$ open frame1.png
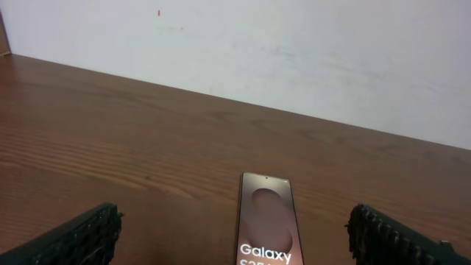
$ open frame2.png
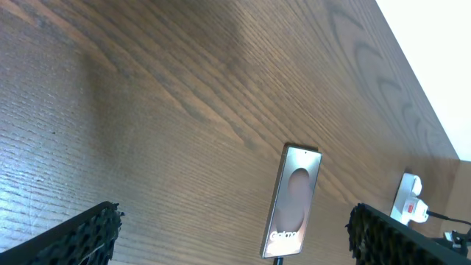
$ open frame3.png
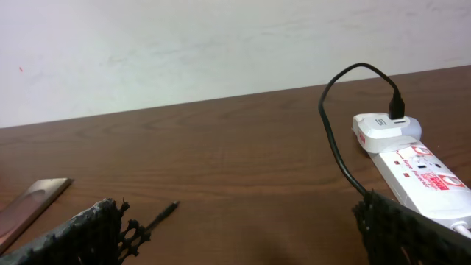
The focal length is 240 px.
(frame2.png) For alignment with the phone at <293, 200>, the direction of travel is right.
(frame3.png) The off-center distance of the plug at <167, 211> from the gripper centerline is 9.1 cm left.
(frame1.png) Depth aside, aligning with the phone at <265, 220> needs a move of 3.5 cm right and 15.5 cm down.
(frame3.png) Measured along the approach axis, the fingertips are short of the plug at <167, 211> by 17.7 cm.
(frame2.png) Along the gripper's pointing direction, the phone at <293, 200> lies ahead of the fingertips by 20.7 cm.
